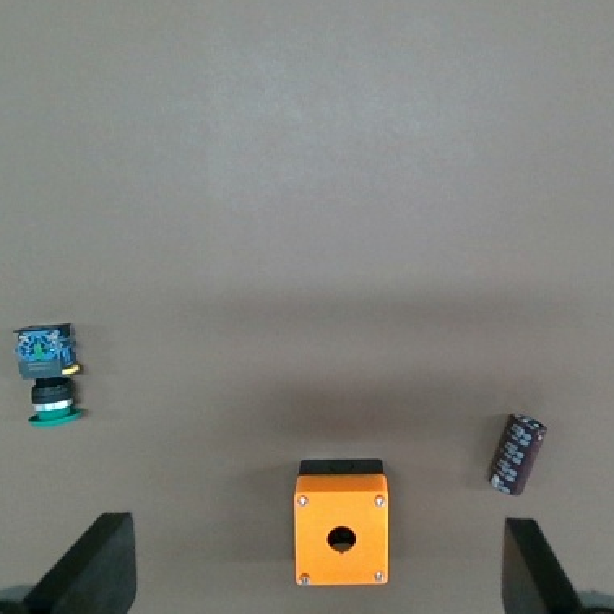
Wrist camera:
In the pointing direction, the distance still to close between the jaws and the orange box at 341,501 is 12.0 inches.
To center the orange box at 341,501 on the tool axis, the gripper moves 0.2 inches left and 5.0 inches down.
